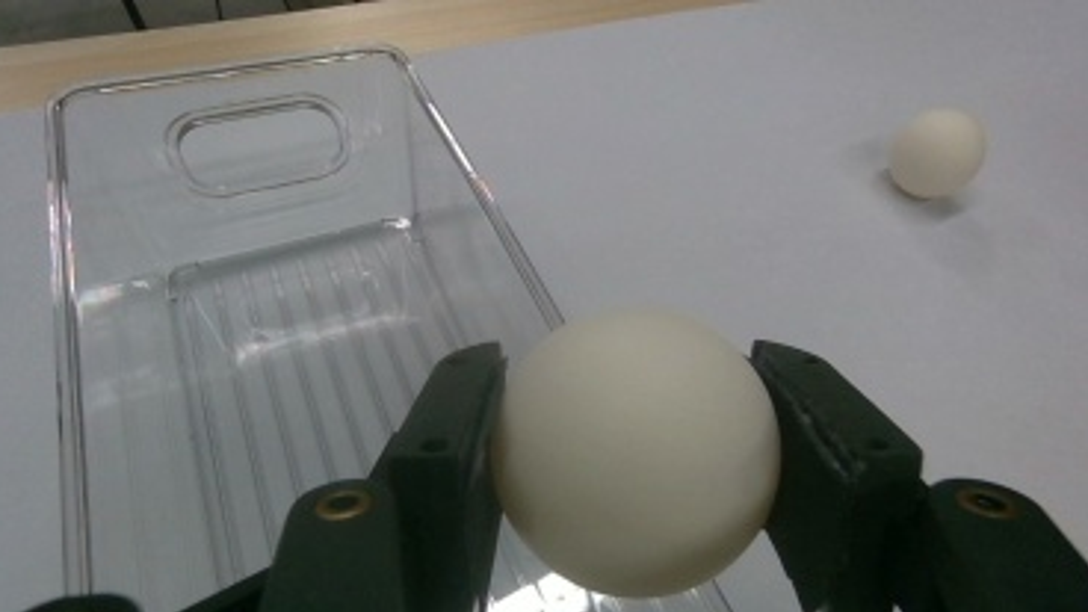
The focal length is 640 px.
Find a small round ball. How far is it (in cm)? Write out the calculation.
Pixel: (941, 140)
Edges: (938, 110), (938, 196)
Span in the image = 196 − 110 = 86 px
Physical span ≈ 3.7 cm
Distance = focal length × physical span / span in the image = 640 × 3.7 / 86 = 27.5 cm
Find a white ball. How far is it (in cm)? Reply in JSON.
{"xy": [637, 430], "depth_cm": 6.8}
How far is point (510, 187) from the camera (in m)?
0.280
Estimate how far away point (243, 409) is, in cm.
20.5
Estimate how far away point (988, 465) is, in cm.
22.1
